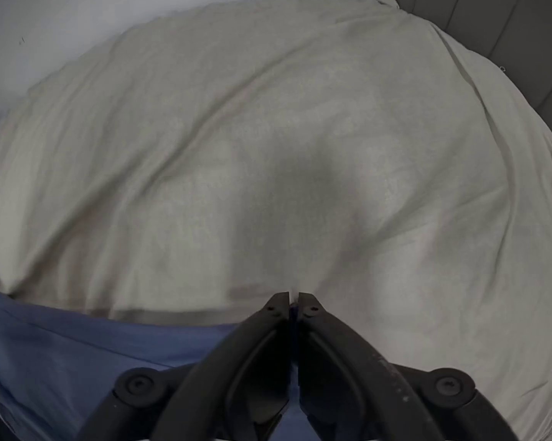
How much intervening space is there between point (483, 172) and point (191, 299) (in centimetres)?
26.7

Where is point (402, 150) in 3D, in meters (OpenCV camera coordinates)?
(0.103, -0.057, 0.152)

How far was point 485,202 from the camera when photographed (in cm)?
13.0

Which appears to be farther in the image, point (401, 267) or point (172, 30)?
point (172, 30)

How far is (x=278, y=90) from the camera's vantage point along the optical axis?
18.3 centimetres

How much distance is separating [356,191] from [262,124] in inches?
3.66

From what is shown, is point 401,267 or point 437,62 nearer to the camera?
point 401,267

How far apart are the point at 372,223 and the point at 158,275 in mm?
147

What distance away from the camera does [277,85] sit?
0.18 m

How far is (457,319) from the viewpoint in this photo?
4.26 inches

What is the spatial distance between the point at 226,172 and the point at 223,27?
33.8 cm

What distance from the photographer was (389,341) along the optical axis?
11.1cm

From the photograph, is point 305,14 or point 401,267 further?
point 305,14

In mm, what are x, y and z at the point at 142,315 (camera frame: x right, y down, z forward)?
(-93, 66, 124)

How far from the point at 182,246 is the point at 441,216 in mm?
187

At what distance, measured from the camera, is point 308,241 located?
0.13 m

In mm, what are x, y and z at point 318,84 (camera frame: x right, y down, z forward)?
(40, -133, 184)

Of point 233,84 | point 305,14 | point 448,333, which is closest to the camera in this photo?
point 448,333

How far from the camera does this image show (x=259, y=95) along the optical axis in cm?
18.1

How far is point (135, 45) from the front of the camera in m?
0.30

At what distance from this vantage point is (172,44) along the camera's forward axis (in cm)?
26.6

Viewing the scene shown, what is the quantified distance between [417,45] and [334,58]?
0.18 metres

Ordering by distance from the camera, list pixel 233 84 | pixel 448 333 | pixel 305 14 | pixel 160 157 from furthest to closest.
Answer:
1. pixel 305 14
2. pixel 233 84
3. pixel 160 157
4. pixel 448 333
